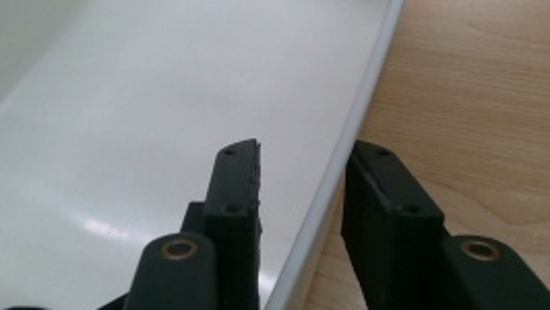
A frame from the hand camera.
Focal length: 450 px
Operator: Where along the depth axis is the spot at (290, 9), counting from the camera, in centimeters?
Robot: approximately 25.5 cm
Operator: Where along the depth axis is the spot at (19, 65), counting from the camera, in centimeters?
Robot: approximately 23.5 cm
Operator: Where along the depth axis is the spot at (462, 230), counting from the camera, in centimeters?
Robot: approximately 17.0 cm
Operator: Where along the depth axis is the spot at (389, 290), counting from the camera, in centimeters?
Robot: approximately 7.7 cm
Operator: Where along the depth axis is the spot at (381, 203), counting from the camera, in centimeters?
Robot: approximately 7.9 cm
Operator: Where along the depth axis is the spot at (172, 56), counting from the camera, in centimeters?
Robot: approximately 24.3 cm
